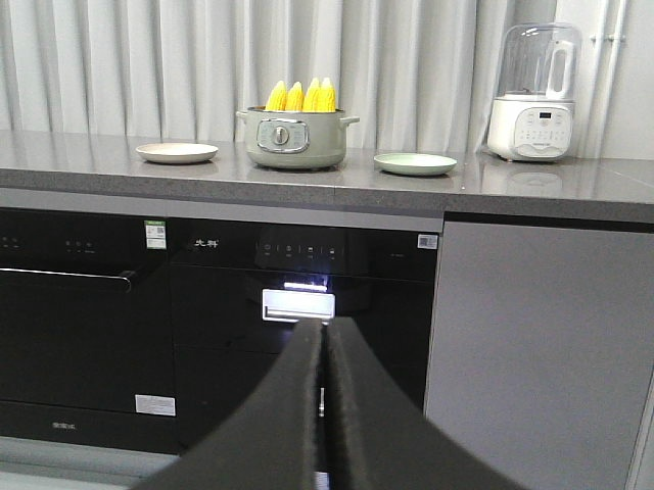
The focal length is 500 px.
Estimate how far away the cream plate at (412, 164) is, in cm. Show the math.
True size ≈ 17.5 cm
Edge pixels: (378, 164), (455, 164)
Apparent size = 455 − 378 = 77 px
Depth = focal length × true size ÷ apparent size = 500 × 17.5 ÷ 77 = 113.6 cm
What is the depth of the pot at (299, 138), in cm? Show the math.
True size ≈ 23.6 cm
Edge pixels: (245, 136), (345, 140)
Apparent size = √((345 − 245)² + (140 − 136)²) = 100 px
Depth = focal length × true size ÷ apparent size = 500 × 23.6 ÷ 100 = 118.0 cm
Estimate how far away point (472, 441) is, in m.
1.184
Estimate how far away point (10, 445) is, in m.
1.344
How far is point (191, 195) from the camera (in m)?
1.074
